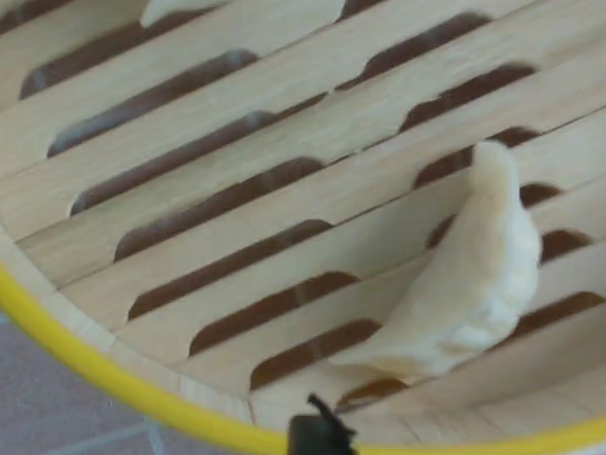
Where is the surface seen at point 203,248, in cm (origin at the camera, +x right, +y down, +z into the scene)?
(-2.3, 0.5, 21.7)

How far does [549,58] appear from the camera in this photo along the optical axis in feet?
0.717

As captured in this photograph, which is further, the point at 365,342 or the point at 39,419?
the point at 39,419

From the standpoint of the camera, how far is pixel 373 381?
226 millimetres

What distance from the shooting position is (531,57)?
0.715 feet

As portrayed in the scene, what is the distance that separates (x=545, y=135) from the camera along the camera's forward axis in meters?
0.221

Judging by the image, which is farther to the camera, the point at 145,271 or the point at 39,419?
the point at 39,419

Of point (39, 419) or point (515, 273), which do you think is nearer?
point (515, 273)

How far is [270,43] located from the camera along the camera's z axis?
0.209 meters

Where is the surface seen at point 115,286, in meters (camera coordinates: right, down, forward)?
(-0.044, 0.014, 0.213)

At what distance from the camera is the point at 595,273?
8.93 inches

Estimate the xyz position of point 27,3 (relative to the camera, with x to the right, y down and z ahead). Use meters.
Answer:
(-0.062, -0.050, 0.206)

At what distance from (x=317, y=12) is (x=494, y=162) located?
0.051m

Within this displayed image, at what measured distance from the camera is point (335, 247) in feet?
0.725

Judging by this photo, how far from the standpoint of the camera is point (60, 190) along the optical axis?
210mm

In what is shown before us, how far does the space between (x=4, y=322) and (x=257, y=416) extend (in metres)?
0.073

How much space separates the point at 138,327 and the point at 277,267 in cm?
3.6

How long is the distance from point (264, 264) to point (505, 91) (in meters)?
0.067

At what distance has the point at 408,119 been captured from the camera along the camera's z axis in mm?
220

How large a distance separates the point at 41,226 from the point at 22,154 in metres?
0.017

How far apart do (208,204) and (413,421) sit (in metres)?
0.069
